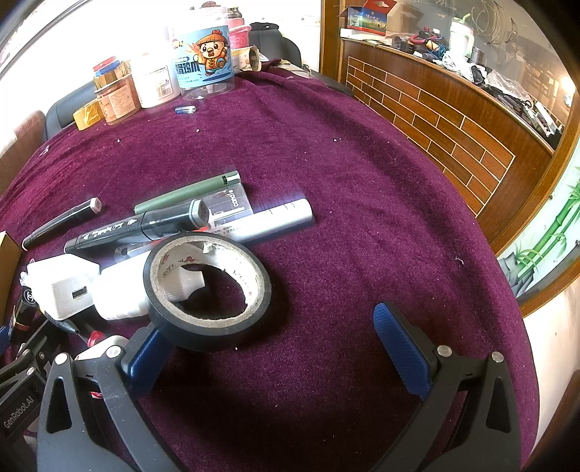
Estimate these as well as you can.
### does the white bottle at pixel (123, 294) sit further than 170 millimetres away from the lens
No.

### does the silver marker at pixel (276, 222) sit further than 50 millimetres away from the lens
Yes.

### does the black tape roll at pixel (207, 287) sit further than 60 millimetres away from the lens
Yes.

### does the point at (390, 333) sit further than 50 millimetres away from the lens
Yes.

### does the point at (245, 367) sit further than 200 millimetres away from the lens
No.

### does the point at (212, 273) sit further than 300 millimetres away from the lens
No.

